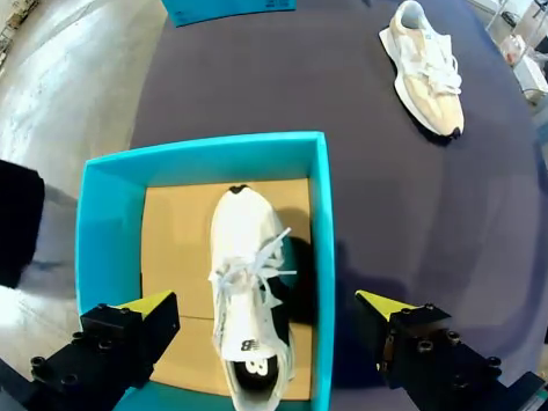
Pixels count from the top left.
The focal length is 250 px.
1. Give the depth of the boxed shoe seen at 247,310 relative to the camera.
23.7 centimetres from the camera.
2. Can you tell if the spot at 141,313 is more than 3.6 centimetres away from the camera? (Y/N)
Y.
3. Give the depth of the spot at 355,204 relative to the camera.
35.0 centimetres.
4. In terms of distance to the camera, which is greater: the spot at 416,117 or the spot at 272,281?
Farther: the spot at 416,117
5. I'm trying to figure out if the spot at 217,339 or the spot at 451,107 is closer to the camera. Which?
Closer: the spot at 217,339
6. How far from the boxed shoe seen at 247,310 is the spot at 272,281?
Around 4.9 centimetres, point to point.
